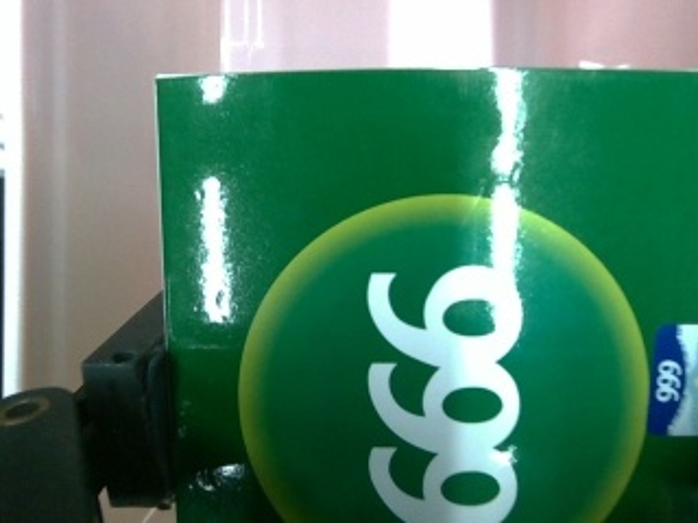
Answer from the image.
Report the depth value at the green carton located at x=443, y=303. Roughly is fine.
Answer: 65 millimeters
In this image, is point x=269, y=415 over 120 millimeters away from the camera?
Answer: no
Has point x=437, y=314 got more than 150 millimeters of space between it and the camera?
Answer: no
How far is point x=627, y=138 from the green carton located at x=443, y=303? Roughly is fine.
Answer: 33 millimeters
